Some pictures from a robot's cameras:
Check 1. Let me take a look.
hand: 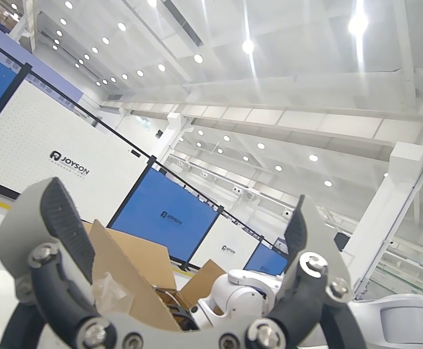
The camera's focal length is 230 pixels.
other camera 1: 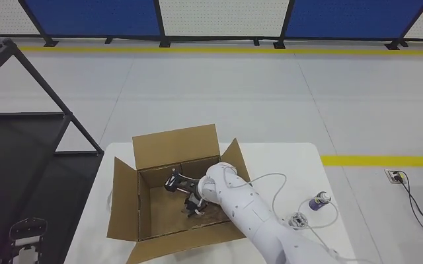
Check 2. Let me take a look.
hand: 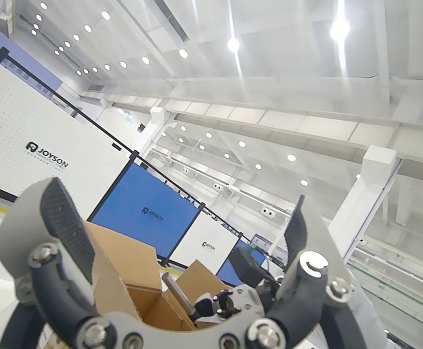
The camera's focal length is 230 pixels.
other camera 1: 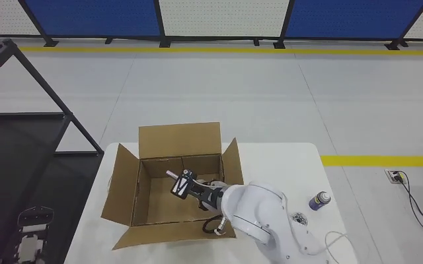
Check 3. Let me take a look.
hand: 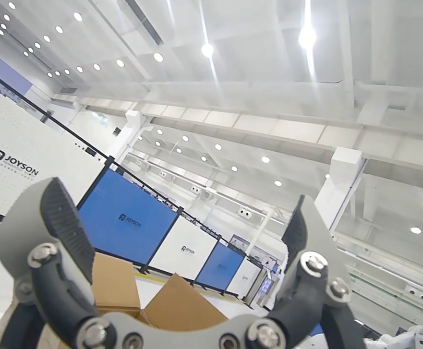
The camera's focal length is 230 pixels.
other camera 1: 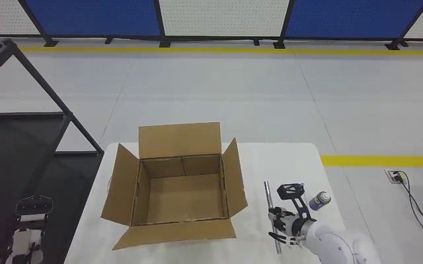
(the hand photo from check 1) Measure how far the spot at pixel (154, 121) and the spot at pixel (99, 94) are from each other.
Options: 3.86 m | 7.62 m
3.86 m
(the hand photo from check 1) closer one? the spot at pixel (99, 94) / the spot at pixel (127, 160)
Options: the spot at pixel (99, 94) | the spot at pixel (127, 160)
the spot at pixel (127, 160)
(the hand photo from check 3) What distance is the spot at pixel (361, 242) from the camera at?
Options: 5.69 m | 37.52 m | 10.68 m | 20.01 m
10.68 m
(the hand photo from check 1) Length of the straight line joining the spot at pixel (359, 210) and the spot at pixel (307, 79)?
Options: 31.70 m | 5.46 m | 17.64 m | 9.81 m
5.46 m
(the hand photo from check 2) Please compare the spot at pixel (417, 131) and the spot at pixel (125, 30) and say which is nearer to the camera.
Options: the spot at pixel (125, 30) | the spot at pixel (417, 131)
the spot at pixel (417, 131)
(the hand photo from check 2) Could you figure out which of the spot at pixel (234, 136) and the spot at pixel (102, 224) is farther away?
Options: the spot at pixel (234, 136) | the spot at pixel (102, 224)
the spot at pixel (234, 136)
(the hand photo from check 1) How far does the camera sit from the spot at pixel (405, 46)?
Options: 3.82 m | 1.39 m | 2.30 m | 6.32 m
6.32 m
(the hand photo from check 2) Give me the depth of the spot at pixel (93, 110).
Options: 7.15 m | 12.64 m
12.64 m
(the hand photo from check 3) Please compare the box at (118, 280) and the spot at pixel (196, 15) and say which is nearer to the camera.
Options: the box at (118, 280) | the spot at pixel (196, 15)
the box at (118, 280)
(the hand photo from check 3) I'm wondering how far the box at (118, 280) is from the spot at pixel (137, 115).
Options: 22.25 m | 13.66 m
13.66 m
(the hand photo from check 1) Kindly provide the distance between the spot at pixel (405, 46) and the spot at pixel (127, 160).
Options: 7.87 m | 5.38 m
7.87 m
